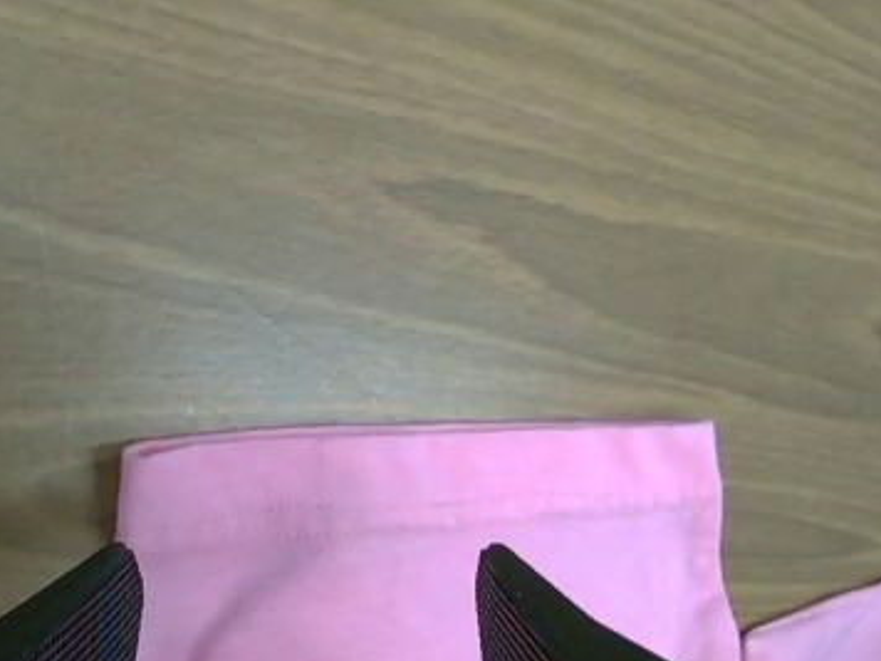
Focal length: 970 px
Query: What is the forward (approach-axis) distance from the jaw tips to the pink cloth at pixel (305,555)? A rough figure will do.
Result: 4 cm
